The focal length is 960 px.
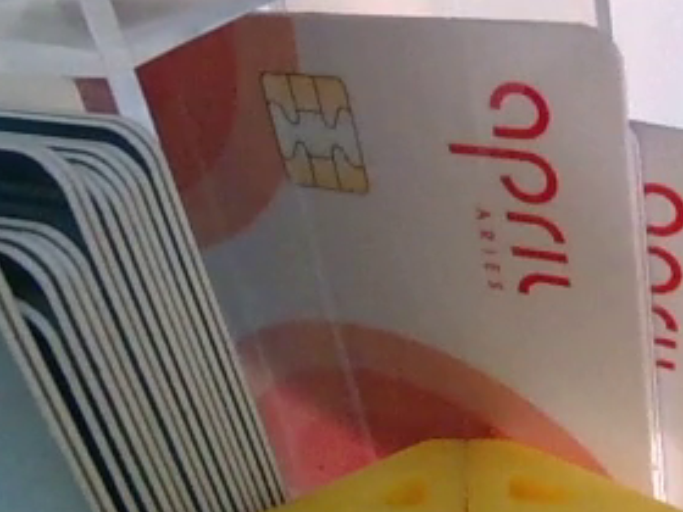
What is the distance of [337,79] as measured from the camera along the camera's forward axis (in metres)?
0.07

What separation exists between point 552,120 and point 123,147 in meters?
0.03

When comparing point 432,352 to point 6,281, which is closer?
point 6,281

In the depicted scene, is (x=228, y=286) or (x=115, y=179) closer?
(x=115, y=179)

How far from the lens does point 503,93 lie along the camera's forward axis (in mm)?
68

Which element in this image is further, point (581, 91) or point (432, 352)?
point (432, 352)

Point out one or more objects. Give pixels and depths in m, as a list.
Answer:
- credit cards (428,257): 0.080 m

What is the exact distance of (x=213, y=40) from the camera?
3.04 inches

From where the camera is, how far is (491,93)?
69 millimetres

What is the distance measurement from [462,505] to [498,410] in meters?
0.01

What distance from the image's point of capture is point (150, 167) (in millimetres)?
65

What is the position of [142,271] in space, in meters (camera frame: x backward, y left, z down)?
(-0.067, 0.013, 0.001)

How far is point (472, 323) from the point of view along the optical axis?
0.269 feet

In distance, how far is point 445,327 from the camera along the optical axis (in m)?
0.08

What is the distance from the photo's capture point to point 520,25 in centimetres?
6.5

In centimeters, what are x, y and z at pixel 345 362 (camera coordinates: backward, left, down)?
(-9.2, -0.1, 1.0)

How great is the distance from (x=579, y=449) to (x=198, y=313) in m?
0.04
